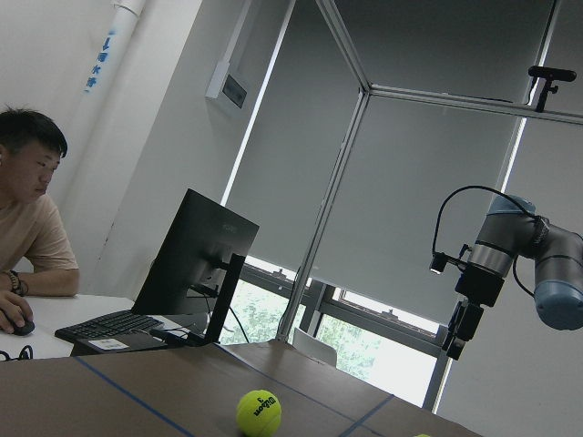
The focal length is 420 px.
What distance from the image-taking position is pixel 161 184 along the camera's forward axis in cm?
241.1

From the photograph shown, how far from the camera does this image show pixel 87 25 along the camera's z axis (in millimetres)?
2275

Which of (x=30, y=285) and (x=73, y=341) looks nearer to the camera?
(x=73, y=341)

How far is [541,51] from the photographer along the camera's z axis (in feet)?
7.788

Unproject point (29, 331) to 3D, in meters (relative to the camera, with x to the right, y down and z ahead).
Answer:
(-0.616, 0.263, 0.991)

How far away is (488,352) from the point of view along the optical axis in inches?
82.60

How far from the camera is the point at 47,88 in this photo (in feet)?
7.103

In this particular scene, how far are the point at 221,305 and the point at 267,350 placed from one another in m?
0.185

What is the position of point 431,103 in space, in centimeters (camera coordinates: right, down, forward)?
(47.3, -39.7, 143.1)

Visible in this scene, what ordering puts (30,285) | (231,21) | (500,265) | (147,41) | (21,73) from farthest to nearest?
(231,21) > (147,41) > (21,73) > (30,285) > (500,265)

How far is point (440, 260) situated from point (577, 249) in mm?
225

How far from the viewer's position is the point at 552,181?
2191mm

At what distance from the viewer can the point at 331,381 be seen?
1.118m

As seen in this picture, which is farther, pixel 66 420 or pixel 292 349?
pixel 292 349

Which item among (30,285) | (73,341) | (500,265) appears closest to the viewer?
(500,265)

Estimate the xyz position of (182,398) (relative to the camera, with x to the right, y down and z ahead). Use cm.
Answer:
(-17.8, 29.1, 69.0)

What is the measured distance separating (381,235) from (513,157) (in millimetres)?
838

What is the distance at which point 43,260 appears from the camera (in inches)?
54.66

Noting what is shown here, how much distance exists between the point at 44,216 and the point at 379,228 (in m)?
1.815

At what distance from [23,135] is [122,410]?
3.122ft

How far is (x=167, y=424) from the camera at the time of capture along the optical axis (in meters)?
0.585

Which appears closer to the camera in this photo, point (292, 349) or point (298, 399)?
point (298, 399)

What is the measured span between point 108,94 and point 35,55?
38.6 centimetres
